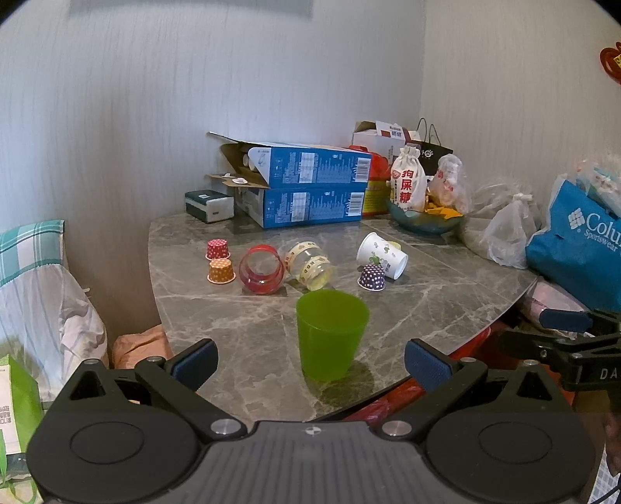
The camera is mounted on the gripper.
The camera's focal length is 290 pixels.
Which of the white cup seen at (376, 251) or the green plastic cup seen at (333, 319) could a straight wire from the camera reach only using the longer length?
the white cup
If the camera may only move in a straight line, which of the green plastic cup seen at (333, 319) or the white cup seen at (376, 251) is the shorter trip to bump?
the green plastic cup
